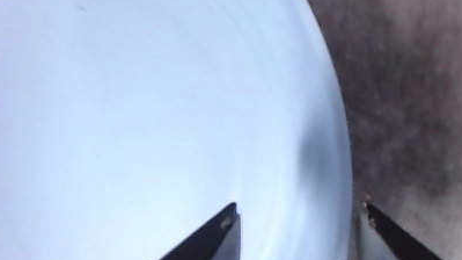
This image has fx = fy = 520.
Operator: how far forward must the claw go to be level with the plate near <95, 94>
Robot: 6.5 centimetres.
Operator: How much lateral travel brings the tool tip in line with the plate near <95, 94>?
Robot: Best guess: 7.0 centimetres to the left.
